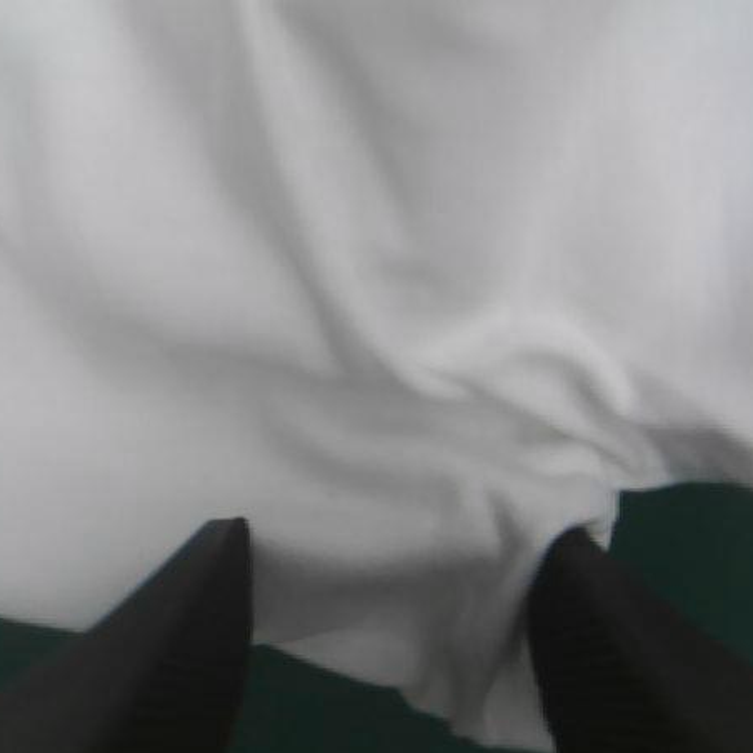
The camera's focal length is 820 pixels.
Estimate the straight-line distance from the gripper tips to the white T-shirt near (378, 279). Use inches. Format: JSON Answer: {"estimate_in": 1.8}
